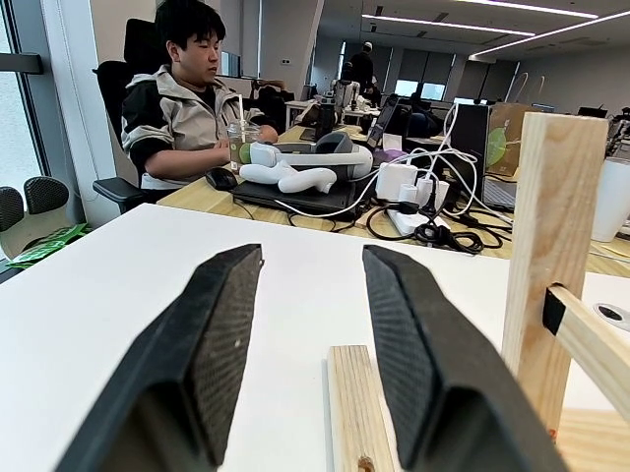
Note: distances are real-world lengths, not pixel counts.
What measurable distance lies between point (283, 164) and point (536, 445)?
0.638 m

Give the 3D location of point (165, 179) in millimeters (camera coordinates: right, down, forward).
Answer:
(-463, -202, 941)

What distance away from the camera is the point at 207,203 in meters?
0.597

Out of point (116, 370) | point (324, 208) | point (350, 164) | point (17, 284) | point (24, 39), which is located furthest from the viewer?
point (24, 39)

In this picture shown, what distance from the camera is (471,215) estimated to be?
0.719m

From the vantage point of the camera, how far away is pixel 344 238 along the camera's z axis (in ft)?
1.662

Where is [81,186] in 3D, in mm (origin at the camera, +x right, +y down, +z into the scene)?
(-1093, -270, 1410)

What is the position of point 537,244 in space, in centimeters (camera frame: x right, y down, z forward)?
(12.4, 0.0, 16.5)

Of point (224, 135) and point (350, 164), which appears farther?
point (224, 135)

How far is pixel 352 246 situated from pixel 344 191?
0.236 metres

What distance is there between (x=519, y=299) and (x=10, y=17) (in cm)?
177.7

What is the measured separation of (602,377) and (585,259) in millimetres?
64

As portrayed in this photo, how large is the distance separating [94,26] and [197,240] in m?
1.220

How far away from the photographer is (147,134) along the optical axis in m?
0.894

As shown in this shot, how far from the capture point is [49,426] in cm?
19.7

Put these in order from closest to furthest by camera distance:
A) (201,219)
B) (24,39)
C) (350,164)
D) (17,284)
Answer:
(17,284), (201,219), (350,164), (24,39)

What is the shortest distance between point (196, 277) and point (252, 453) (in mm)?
183

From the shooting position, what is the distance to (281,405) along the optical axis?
23.1cm

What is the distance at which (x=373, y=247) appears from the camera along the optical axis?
0.332 ft

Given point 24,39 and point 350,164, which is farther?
point 24,39

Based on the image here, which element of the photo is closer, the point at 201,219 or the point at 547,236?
the point at 547,236

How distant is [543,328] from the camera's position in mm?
178

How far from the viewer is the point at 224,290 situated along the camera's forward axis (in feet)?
0.227
